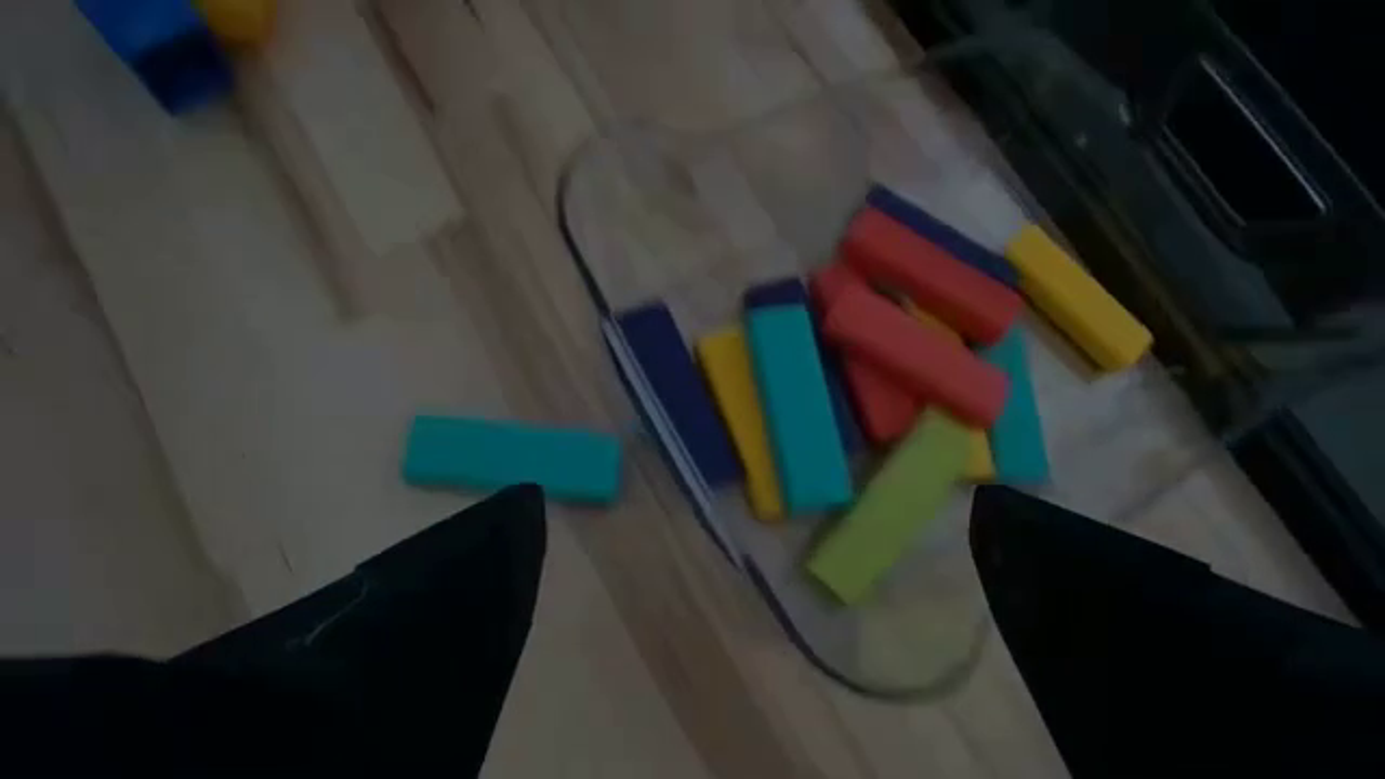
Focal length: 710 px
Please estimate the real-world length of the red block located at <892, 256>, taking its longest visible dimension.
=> 7.5 centimeters or so.
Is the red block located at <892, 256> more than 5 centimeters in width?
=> no
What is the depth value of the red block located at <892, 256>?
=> The red block located at <892, 256> sits about 28.6 centimeters away.
